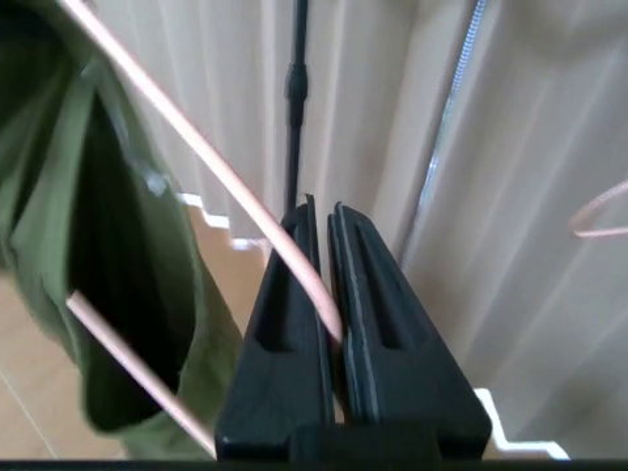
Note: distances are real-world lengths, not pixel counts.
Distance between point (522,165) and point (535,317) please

335 mm

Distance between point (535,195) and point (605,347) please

300 mm

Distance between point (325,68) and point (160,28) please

582 mm

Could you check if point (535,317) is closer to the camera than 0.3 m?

No

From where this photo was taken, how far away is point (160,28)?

1124 mm

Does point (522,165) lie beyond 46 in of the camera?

No

